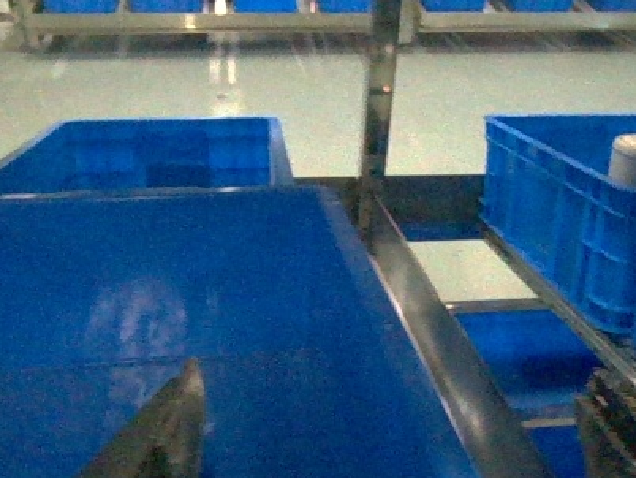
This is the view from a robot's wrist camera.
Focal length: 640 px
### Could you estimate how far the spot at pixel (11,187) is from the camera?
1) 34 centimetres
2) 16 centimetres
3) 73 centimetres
3

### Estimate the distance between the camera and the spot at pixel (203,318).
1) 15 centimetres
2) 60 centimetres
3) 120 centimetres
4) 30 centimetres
2

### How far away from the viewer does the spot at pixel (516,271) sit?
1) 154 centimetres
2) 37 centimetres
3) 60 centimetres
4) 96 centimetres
4

